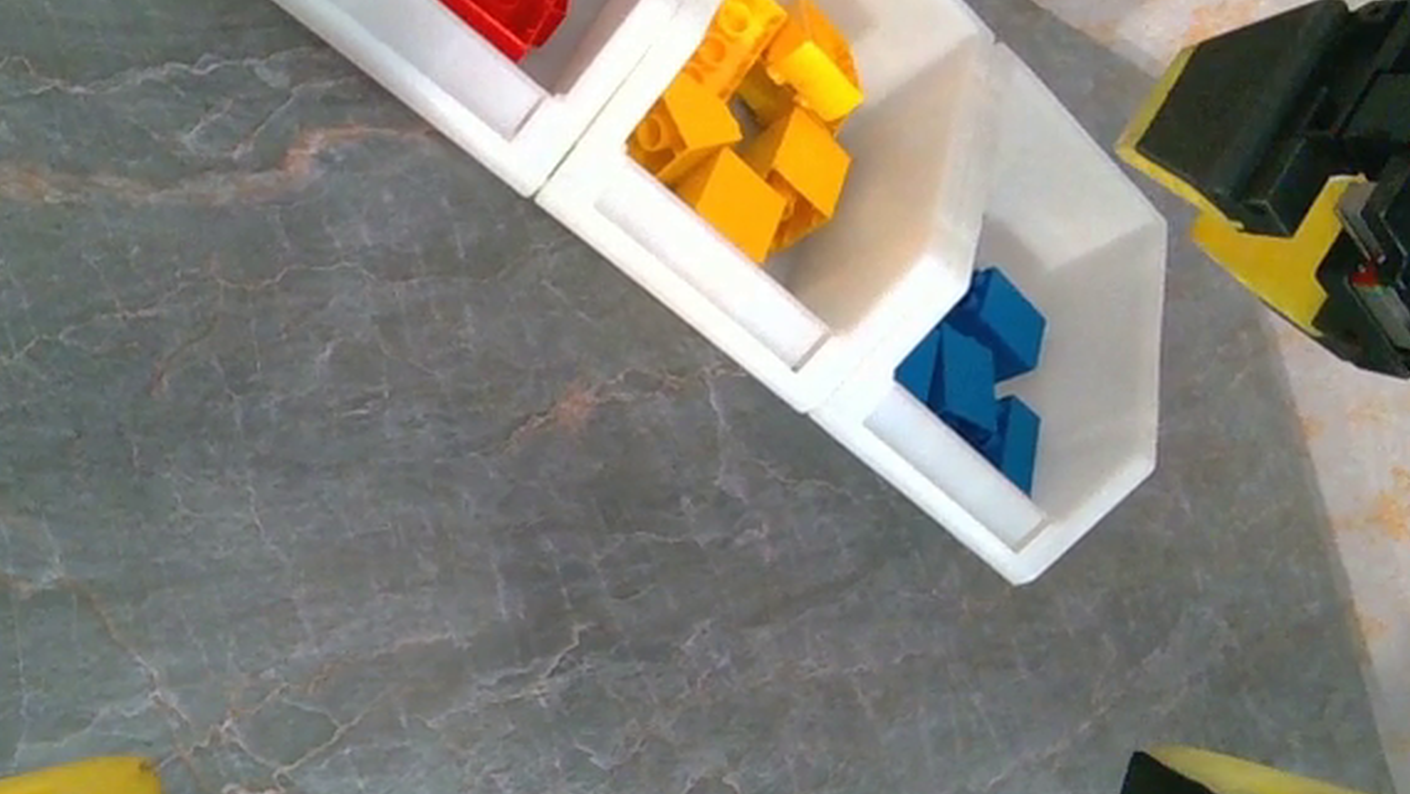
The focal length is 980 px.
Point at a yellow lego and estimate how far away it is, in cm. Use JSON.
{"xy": [738, 204], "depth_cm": 34.3}
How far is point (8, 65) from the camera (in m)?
0.252
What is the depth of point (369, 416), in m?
0.279
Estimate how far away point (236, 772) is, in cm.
23.2
